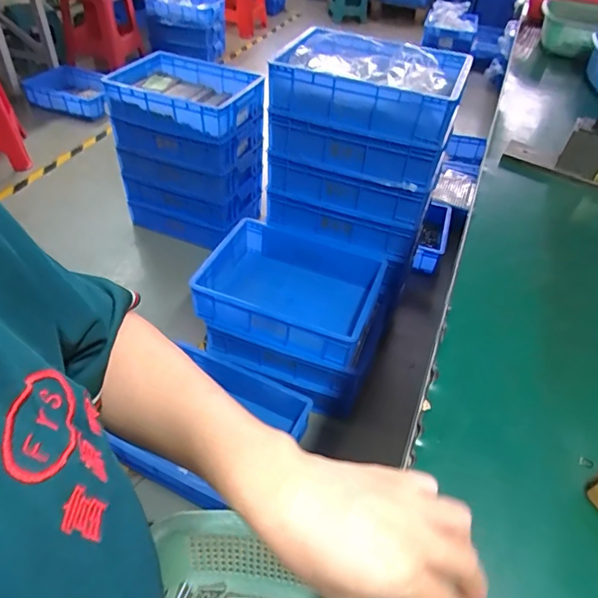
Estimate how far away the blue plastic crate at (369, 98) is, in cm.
109.9
